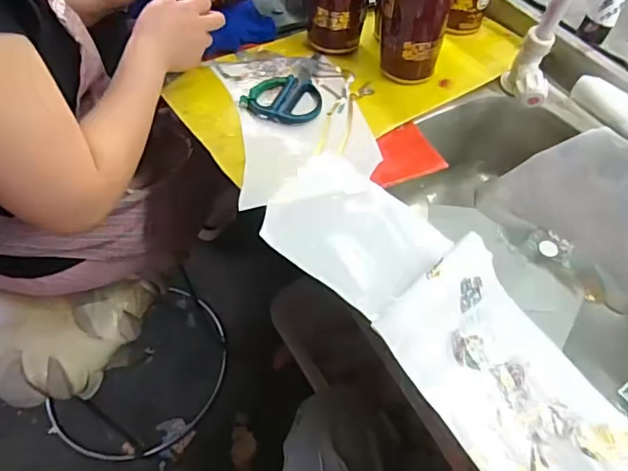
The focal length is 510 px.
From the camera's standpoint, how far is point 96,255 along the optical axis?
67.7 centimetres

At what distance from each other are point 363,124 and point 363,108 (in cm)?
3.2

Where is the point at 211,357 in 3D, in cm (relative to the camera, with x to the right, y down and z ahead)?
(-22.8, 27.2, 121.0)

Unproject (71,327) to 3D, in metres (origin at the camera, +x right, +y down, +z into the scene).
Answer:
(-0.331, 0.123, 0.745)

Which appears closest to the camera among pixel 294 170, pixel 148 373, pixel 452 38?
pixel 294 170

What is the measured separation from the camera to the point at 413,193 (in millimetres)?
753

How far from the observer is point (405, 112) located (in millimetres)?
640

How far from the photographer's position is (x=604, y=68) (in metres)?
0.649

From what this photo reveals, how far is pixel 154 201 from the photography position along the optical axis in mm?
717

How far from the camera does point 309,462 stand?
609mm

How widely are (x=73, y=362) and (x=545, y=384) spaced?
1.965ft

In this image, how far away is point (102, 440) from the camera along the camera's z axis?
112.4 cm

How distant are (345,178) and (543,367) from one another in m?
0.277

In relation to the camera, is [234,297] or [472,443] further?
[234,297]

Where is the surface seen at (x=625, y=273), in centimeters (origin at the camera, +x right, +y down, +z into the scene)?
(40.2, 4.8, 63.6)

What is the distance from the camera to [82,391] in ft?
2.490

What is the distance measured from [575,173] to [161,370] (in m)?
0.963

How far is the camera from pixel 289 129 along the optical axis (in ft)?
1.998

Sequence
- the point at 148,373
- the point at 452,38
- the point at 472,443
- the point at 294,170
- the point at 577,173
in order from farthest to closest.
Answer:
the point at 148,373 → the point at 452,38 → the point at 577,173 → the point at 294,170 → the point at 472,443

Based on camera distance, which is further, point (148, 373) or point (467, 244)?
point (148, 373)

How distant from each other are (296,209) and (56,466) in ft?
2.849

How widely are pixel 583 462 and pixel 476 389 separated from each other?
9.5cm

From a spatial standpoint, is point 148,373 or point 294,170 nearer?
point 294,170
